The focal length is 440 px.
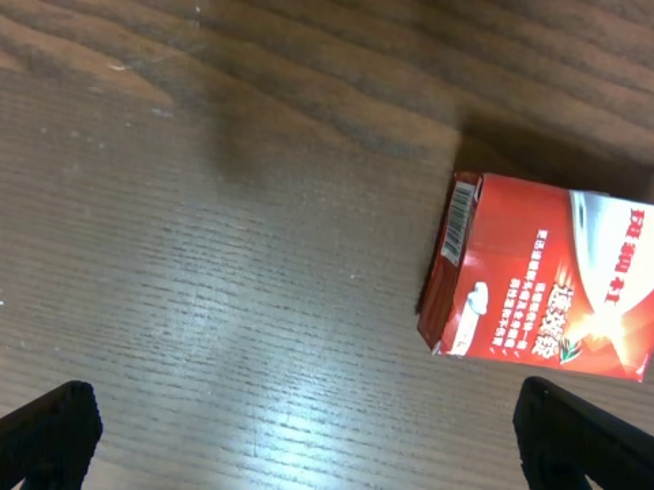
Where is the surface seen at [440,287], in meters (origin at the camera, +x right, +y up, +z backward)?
(0.045, -0.017, -0.182)

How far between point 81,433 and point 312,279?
0.398ft

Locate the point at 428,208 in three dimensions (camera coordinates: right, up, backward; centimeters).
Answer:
(4.3, 1.5, -19.3)

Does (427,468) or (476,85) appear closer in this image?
(476,85)

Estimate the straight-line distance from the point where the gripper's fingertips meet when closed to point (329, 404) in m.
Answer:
0.13

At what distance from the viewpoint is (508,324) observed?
0.557 feet

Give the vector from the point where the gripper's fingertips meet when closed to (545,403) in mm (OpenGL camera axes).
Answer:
(49, 4, 8)

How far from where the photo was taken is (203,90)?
0.571 feet

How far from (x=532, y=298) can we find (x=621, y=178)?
0.07 m

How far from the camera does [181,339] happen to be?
20.0cm

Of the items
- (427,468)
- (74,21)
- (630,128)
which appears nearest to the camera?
(74,21)

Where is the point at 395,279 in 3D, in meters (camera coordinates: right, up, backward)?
(0.030, -0.015, -0.199)

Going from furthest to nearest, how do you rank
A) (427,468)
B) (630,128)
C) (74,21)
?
(427,468)
(630,128)
(74,21)

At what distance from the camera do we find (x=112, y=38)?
16.6 centimetres

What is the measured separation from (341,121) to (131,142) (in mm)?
87

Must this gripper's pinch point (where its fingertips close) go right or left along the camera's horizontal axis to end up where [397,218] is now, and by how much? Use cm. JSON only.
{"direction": "right", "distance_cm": 3.7}

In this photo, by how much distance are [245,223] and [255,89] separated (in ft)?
0.18

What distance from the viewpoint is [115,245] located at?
0.19 m

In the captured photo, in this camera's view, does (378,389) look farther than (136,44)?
Yes

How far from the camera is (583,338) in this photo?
174 millimetres

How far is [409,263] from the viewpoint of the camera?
0.650 feet

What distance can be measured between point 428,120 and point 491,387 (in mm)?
129

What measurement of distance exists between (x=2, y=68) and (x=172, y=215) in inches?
3.45

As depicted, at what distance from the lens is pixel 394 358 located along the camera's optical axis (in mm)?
209

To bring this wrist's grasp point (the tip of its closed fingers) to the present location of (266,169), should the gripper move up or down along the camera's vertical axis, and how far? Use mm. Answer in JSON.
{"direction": "up", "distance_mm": 65}

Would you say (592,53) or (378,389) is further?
(378,389)

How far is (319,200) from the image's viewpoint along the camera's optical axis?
0.618 ft
